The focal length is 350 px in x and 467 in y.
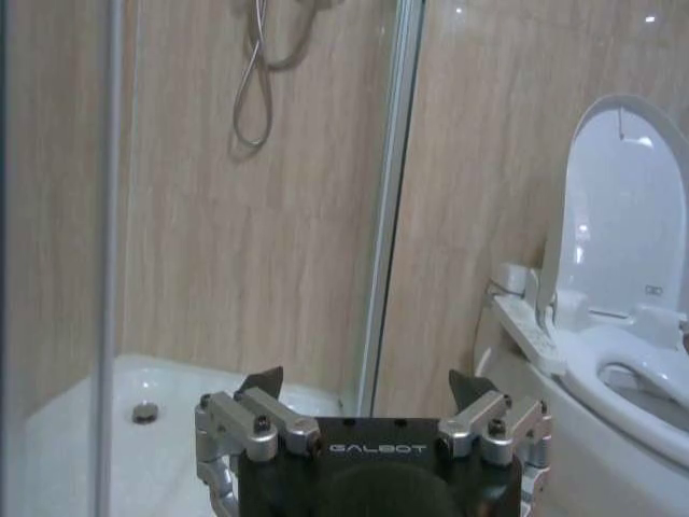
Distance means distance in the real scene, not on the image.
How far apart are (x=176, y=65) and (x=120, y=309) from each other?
0.611 m

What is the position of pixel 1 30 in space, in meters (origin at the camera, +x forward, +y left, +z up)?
(0.386, 0.384, 0.187)

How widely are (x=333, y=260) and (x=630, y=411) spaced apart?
2.661 ft

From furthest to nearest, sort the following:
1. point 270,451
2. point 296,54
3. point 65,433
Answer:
point 296,54
point 65,433
point 270,451

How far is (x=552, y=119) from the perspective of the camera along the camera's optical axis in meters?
1.182

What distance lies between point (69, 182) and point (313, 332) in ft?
2.452

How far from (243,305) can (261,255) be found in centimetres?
13.9

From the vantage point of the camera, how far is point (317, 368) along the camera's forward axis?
47.32 inches

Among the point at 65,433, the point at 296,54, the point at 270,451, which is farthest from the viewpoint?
the point at 296,54

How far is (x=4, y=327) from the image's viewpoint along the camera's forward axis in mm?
421

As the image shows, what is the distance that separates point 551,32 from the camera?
1161mm

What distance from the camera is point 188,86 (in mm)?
1121

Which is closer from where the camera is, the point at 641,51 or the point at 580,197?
the point at 580,197

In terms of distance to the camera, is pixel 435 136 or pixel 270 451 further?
pixel 435 136

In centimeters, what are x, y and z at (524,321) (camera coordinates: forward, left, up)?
(89.6, -44.2, -11.8)

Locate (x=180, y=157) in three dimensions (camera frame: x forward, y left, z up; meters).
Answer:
(1.134, 0.556, 0.248)

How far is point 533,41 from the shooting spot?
3.808 ft

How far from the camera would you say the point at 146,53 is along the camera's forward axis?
1.108 meters

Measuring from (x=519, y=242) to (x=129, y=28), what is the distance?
134.5 centimetres

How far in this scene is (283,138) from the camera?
114.5 centimetres

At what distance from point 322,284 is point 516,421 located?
1.052m

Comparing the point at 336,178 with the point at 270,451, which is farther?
the point at 336,178

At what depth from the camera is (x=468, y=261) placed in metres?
1.202
